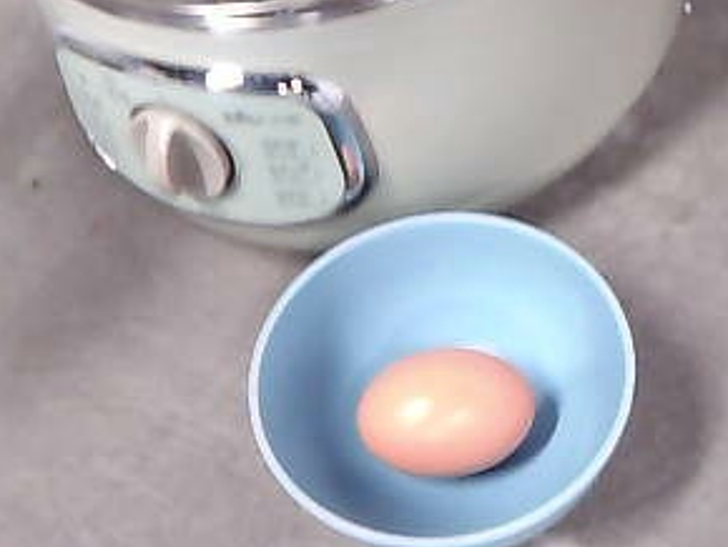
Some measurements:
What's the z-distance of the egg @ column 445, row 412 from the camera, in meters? 0.365m.
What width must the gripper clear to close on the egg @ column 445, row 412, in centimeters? 5.7cm.
